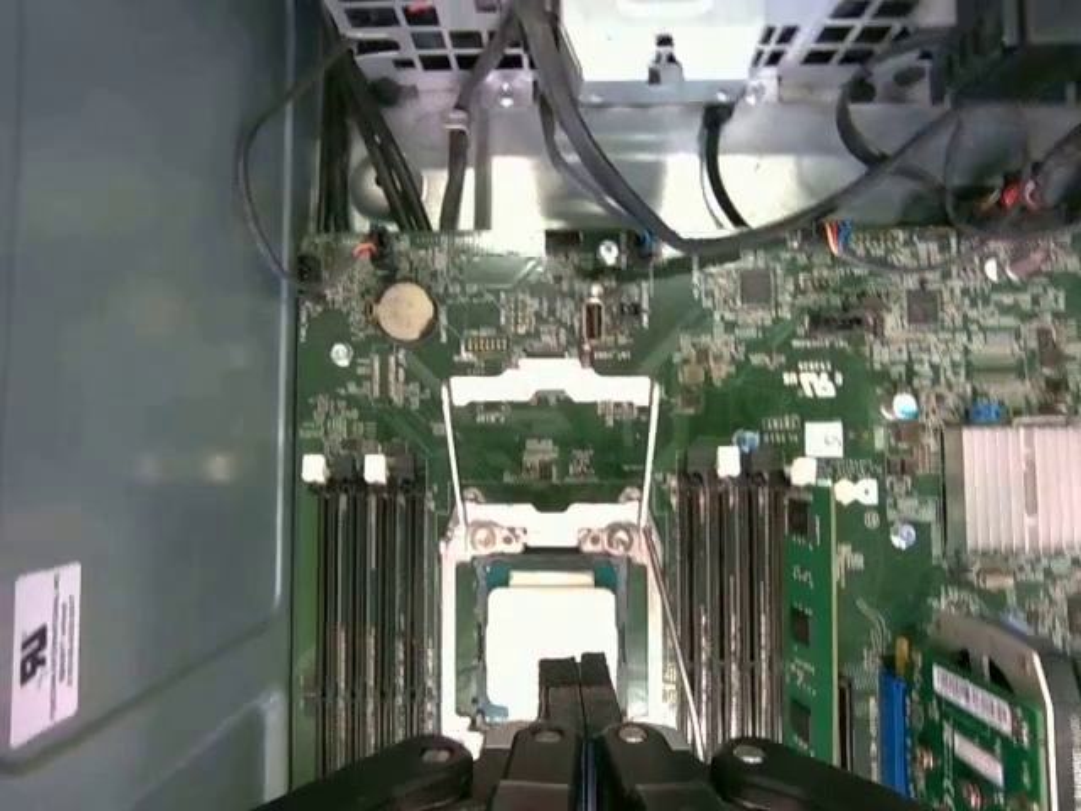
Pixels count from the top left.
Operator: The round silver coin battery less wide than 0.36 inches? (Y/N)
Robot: N
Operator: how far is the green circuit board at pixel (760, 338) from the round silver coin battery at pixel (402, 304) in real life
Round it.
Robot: 5 inches
